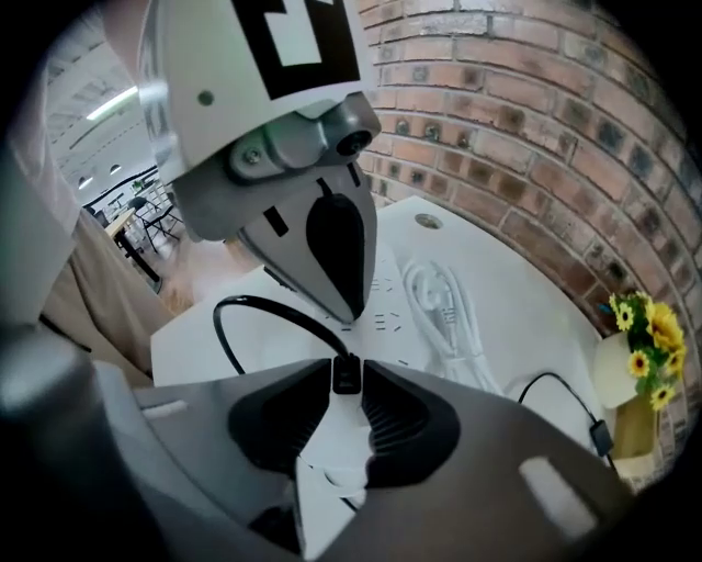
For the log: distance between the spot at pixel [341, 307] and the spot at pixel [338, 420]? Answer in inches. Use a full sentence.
In the real scene, the spot at pixel [341, 307] and the spot at pixel [338, 420] are separated by 3.2 inches, point to point.

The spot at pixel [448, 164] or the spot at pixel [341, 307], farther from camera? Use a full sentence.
Of the two, the spot at pixel [448, 164] and the spot at pixel [341, 307], the farther is the spot at pixel [448, 164].

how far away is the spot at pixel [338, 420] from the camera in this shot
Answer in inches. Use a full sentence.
The spot at pixel [338, 420] appears at a camera distance of 3.6 inches.

